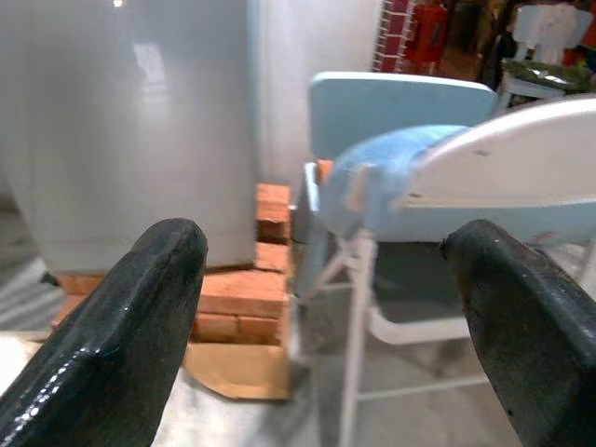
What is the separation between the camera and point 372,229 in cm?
49.0

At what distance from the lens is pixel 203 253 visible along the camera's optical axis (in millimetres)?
98

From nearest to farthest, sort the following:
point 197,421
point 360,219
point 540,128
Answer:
point 540,128 → point 360,219 → point 197,421

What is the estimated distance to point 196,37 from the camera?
59.7 centimetres

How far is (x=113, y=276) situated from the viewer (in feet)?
0.231

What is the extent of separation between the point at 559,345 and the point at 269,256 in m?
0.849

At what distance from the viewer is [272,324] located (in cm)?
86.6

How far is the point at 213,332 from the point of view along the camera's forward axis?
0.899 m

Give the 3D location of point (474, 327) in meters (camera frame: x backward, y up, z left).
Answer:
(-0.089, -0.026, -0.041)

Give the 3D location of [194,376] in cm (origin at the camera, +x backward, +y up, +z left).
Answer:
(-87.5, -36.7, 24.5)

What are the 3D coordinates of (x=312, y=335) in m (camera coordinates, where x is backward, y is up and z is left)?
(-0.961, -0.297, -0.034)

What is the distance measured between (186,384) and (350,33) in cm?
93.8

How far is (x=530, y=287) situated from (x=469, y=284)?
0.022m

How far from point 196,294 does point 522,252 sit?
0.246ft

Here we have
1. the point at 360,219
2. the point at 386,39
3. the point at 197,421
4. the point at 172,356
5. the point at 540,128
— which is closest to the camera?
the point at 172,356

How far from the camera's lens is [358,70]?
100.1 centimetres

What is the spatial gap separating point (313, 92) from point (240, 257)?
1.293ft

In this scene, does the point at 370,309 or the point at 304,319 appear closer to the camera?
the point at 370,309

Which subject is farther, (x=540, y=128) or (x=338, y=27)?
(x=338, y=27)

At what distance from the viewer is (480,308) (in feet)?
0.278

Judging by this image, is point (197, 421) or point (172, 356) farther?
point (197, 421)

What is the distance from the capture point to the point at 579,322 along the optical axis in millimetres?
62

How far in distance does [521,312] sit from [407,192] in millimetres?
342
